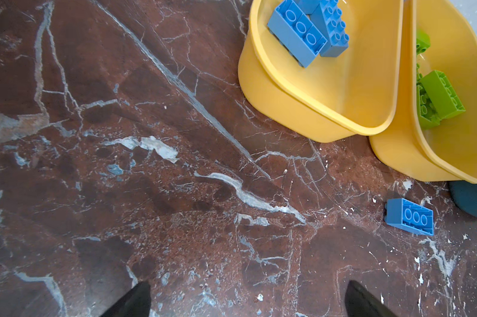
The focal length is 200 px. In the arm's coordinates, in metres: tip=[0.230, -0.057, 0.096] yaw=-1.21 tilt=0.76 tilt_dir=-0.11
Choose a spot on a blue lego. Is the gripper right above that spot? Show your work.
Blue lego: at (325, 16)
Spot straight below the gripper: (204, 261)
Gap right in the picture ≈ 0.133 m
Gap up in the picture ≈ 0.263 m
Picture right, in the arm's axes = (cos(yaw), sin(yaw)) = (cos(-1.21), sin(-1.21)) = (0.353, -0.936)
Picture up, in the arm's axes = (-sin(yaw), cos(yaw)) = (0.936, 0.353)
Move = gap right × picture right + gap up × picture up = 0.133 × (0.353, -0.936) + 0.263 × (0.936, 0.353) = (0.293, -0.032) m
Target = tip + move = (0.230, -0.057) + (0.293, -0.032) = (0.523, -0.089) m
Length of the move = √(0.293² + (-0.032)²) = 0.295 m
Lined up (within 0.02 m)? 0.295 ≥ 0.02, so no
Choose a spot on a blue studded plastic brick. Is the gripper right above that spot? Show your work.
Blue studded plastic brick: at (291, 26)
Spot straight below the gripper: (204, 261)
Gap right in the picture ≈ 0.084 m
Gap up in the picture ≈ 0.234 m
Picture right, in the arm's axes = (cos(yaw), sin(yaw)) = (cos(-1.21), sin(-1.21)) = (0.353, -0.936)
Picture up, in the arm's axes = (-sin(yaw), cos(yaw)) = (0.936, 0.353)
Move = gap right × picture right + gap up × picture up = 0.084 × (0.353, -0.936) + 0.234 × (0.936, 0.353) = (0.249, 0.004) m
Target = tip + move = (0.230, -0.057) + (0.249, 0.004) = (0.479, -0.053) m
Length of the move = √(0.249² + 0.004²) = 0.249 m
Lined up (within 0.02 m)? 0.249 ≥ 0.02, so no
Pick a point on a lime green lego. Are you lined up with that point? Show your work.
Lime green lego: at (423, 40)
Spot straight below the gripper: (204, 261)
Gap right in the picture ≈ 0.315 m
Gap up in the picture ≈ 0.284 m
Picture right, in the arm's axes = (cos(yaw), sin(yaw)) = (cos(-1.21), sin(-1.21)) = (0.353, -0.936)
Picture up, in the arm's axes = (-sin(yaw), cos(yaw)) = (0.936, 0.353)
Move = gap right × picture right + gap up × picture up = 0.315 × (0.353, -0.936) + 0.284 × (0.936, 0.353) = (0.377, -0.195) m
Target = tip + move = (0.230, -0.057) + (0.377, -0.195) = (0.607, -0.252) m
Length of the move = √(0.377² + (-0.195)²) = 0.424 m
Lined up (within 0.02 m)? 0.424 ≥ 0.02, so no
